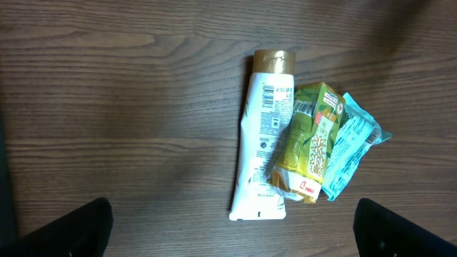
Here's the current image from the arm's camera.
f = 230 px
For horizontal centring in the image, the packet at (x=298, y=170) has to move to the left.
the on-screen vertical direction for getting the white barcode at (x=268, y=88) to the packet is down
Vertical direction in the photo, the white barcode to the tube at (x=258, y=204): down.
